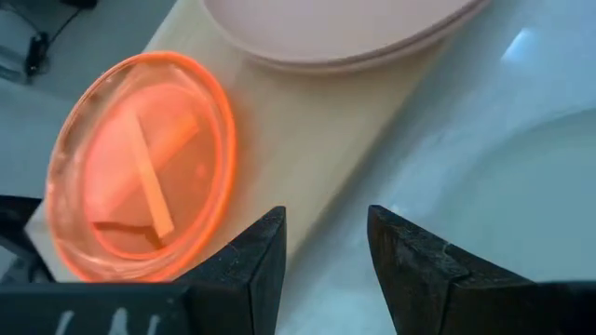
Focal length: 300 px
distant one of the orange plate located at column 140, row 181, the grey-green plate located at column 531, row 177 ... the orange plate
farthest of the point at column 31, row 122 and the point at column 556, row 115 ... the point at column 31, row 122
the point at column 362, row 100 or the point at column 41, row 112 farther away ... the point at column 41, row 112
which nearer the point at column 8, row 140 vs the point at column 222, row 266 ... the point at column 222, row 266
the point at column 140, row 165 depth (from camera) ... 21.8 cm
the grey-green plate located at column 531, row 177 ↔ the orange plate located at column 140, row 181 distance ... 24.6 cm
